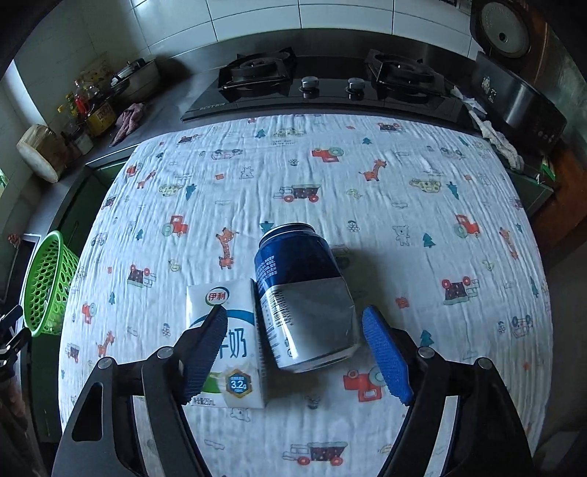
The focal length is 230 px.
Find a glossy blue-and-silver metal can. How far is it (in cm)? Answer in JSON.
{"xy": [306, 302], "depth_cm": 15.1}
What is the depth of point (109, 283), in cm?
24.4
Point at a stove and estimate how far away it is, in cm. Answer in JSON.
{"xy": [386, 85], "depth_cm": 42.8}
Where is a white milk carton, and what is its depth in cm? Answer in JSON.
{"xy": [235, 381], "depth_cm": 14.4}
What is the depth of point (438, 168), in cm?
26.8
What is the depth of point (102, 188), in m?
0.59
